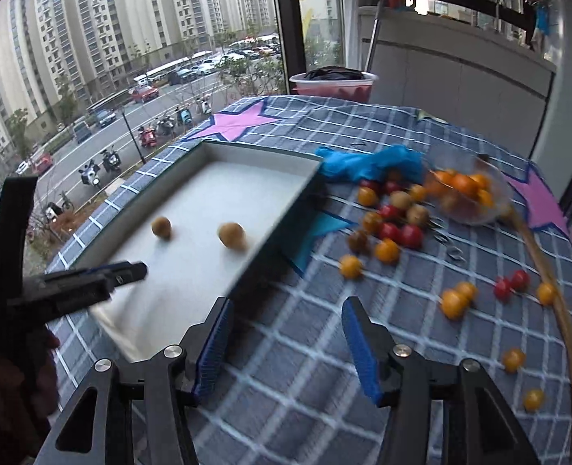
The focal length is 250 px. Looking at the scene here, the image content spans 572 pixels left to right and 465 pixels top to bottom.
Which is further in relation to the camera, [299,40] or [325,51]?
[325,51]

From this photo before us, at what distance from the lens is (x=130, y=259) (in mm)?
253

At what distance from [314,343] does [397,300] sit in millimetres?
80

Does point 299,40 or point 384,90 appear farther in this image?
point 384,90

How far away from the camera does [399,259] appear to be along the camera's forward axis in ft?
0.72

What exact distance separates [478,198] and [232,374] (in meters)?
0.30

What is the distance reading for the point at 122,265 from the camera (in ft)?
0.66

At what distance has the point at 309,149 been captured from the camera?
1.214 ft

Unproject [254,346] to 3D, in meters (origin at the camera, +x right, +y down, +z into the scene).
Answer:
(-0.025, 0.089, 0.181)

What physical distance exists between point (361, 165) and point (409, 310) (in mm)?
172

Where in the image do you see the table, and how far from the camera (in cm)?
[293,409], 14.4 cm

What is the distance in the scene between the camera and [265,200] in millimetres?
293

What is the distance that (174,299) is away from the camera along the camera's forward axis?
21.3cm

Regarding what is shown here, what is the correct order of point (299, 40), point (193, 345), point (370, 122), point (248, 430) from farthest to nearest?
point (299, 40) → point (370, 122) → point (248, 430) → point (193, 345)

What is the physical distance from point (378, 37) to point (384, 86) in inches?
12.46

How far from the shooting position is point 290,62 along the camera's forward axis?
1.04 m

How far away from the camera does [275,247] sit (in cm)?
23.8

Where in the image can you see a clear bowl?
(469,196)

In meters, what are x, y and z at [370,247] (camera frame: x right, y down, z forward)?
(0.082, 0.014, 0.234)
